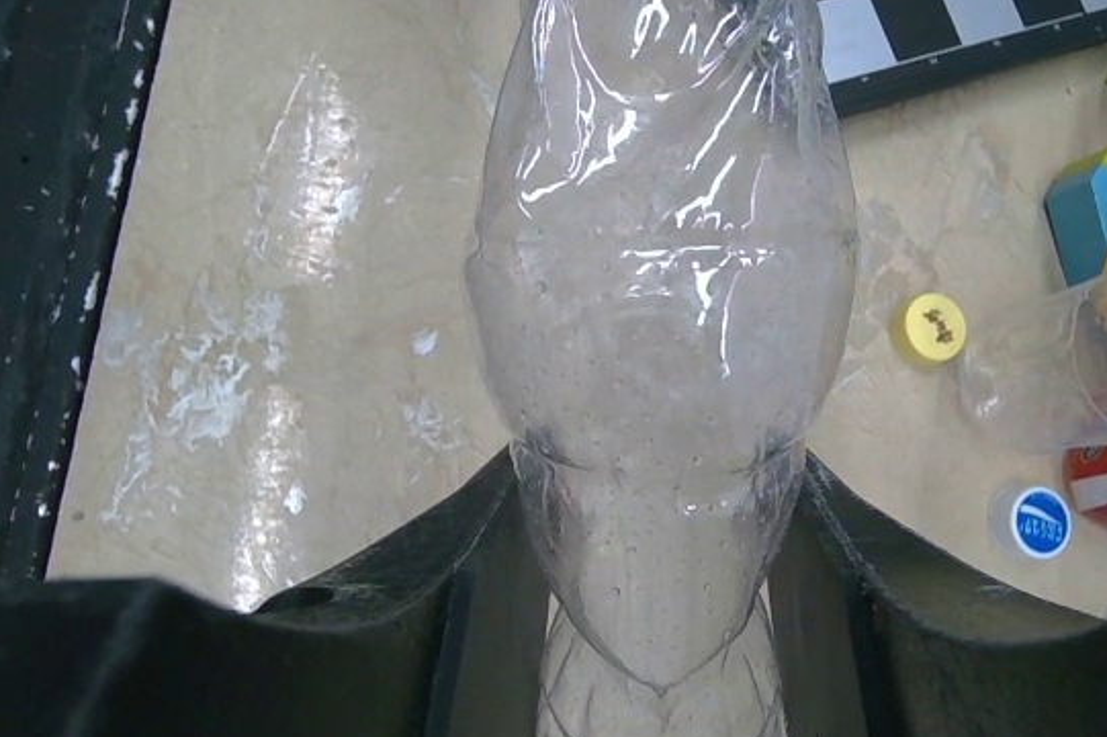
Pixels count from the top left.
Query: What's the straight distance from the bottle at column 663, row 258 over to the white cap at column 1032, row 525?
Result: Roughly 29.6 cm
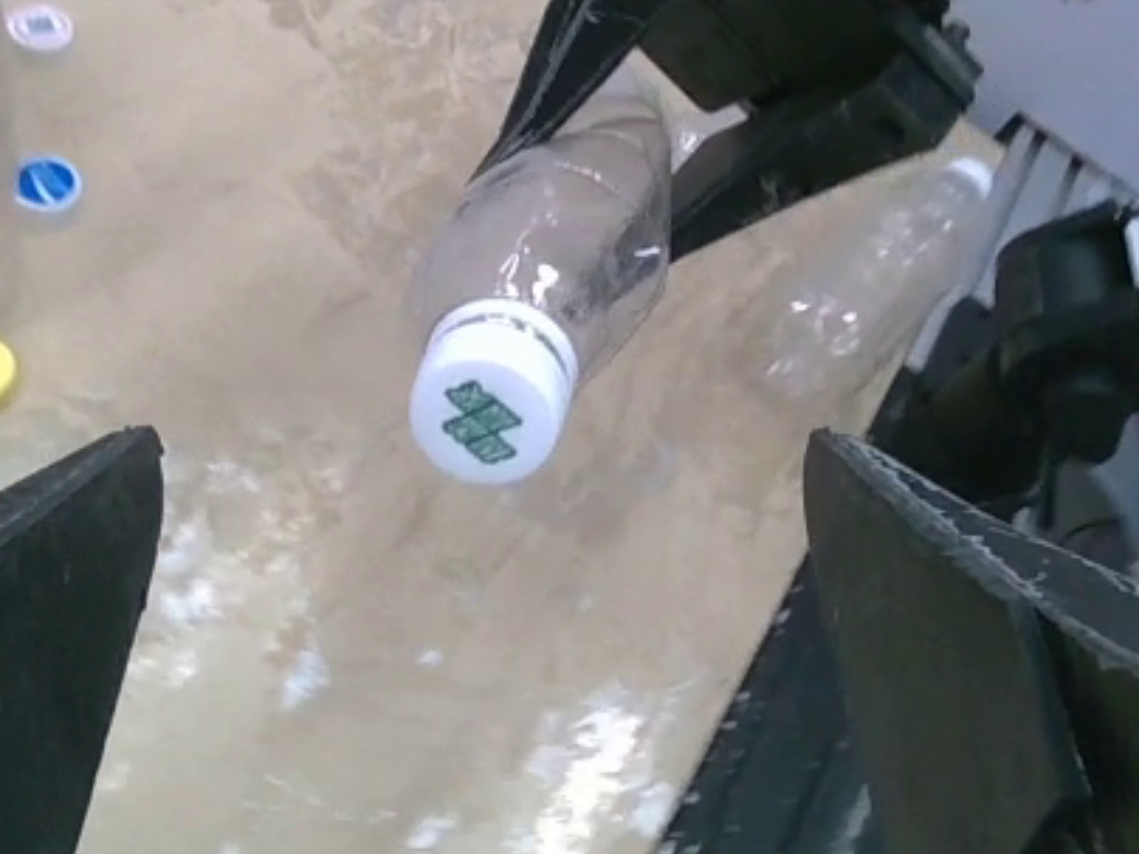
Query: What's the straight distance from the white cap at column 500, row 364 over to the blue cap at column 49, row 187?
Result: Roughly 33.4 cm
